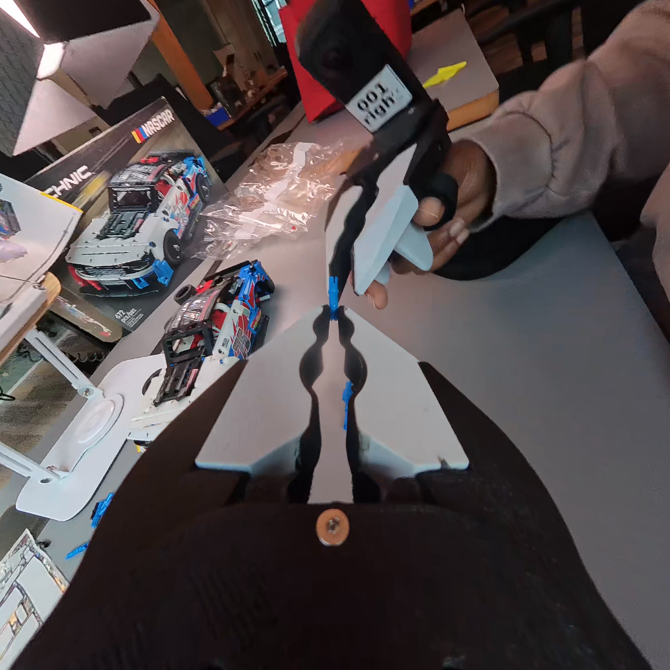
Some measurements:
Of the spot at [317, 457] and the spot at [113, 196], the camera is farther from the spot at [113, 196].
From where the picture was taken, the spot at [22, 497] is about 15 inches away.
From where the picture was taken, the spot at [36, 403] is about 89 inches away.
